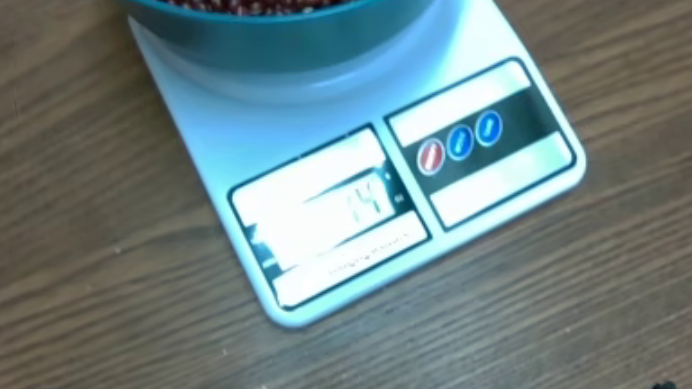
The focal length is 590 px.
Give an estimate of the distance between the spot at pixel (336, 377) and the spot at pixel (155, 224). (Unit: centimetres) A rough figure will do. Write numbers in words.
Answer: Ten centimetres.
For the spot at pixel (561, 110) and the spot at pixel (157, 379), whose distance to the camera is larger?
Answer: The spot at pixel (561, 110).
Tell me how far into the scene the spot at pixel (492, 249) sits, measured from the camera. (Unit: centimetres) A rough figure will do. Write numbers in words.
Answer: Twenty-five centimetres.
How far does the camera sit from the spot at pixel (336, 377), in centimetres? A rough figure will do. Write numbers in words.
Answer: Twenty-four centimetres.
